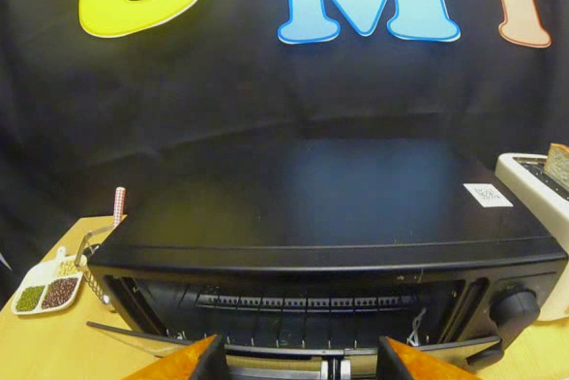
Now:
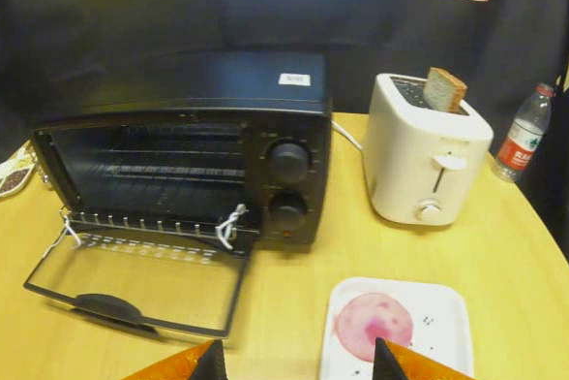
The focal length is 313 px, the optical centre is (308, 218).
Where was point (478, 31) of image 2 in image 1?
[542, 80]
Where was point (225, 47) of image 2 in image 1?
[301, 122]
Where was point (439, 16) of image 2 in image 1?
[513, 71]
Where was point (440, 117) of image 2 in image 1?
out of view
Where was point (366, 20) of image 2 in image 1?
[449, 83]
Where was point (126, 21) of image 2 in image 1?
[168, 89]
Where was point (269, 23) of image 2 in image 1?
[349, 92]
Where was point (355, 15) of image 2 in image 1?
[438, 77]
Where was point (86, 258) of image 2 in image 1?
out of view
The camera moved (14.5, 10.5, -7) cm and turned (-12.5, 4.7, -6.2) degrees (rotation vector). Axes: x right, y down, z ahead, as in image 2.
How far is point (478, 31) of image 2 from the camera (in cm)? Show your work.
In image 1: (542, 80)
Lens distortion: too large to triangulate
Depth ≈ 51.6 cm
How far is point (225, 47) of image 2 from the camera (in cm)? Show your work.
In image 1: (301, 122)
Lens distortion: too large to triangulate
Depth ≈ 53.6 cm
